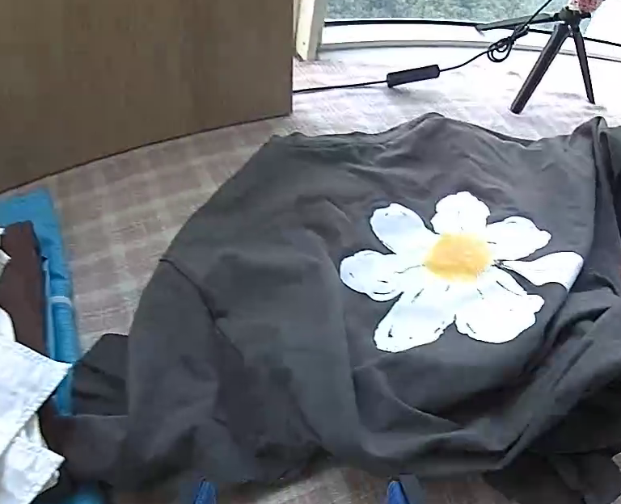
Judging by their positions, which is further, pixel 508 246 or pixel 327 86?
pixel 327 86

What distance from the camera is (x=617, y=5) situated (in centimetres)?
85.0

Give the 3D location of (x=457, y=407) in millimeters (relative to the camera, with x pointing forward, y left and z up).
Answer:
(340, -108, -110)

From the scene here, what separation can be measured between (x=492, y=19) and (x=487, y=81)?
190 mm

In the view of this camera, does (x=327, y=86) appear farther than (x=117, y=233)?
Yes

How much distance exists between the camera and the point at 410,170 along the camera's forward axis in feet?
1.69

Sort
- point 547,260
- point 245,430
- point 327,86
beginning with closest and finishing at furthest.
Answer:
point 245,430, point 547,260, point 327,86

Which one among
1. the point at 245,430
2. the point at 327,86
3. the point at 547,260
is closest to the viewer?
the point at 245,430

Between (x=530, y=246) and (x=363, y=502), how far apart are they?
0.28 meters

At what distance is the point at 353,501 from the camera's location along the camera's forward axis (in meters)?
0.31

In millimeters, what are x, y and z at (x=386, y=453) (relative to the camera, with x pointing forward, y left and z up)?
(301, -50, -129)

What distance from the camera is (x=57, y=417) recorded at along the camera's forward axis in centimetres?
26.0

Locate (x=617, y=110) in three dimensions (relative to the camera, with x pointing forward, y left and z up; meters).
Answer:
(0.734, -0.529, 0.277)

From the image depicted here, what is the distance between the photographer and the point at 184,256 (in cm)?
38.4

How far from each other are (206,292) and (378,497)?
0.20m

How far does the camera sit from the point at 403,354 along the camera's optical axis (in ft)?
1.15

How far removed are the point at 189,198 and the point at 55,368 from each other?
0.24 meters

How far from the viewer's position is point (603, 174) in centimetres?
46.8

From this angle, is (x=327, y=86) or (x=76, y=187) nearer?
(x=76, y=187)

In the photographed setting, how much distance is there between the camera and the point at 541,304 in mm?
385

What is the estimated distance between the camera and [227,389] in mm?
328

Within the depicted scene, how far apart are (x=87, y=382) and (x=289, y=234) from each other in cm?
20.9

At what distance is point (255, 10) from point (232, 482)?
1.399ft
